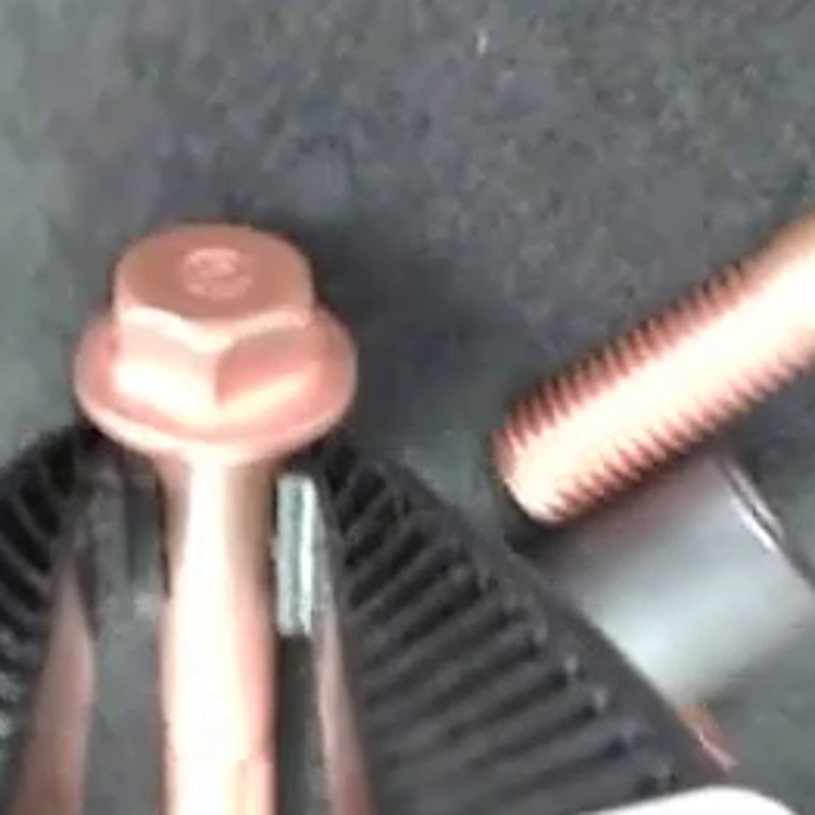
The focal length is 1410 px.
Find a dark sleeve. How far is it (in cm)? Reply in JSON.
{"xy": [682, 573], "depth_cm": 13.9}
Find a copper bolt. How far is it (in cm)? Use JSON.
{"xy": [216, 371], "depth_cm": 11.2}
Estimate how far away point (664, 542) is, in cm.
14.0
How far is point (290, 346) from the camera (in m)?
0.114
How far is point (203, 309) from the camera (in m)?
0.114
